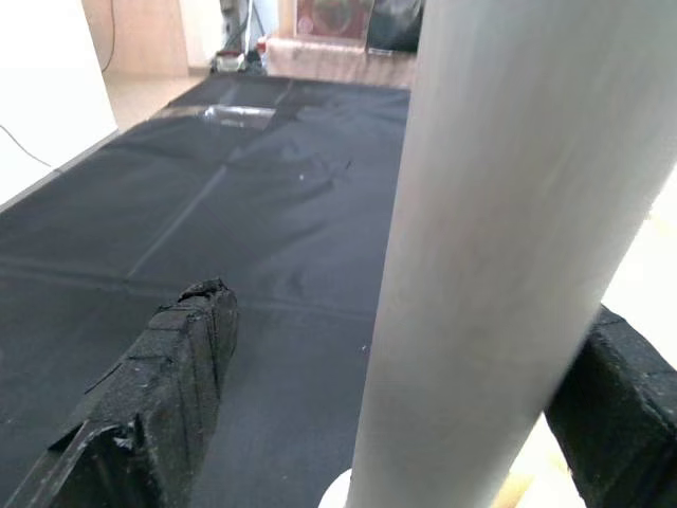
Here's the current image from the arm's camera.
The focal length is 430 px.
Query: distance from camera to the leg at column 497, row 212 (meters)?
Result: 0.056 m
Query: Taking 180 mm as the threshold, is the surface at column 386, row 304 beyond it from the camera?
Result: No
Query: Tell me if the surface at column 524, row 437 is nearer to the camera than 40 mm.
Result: No
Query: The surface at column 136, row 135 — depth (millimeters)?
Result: 615 mm
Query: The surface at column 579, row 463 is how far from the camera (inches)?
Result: 3.0 in
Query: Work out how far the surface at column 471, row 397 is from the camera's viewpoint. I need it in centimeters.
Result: 7.1 cm
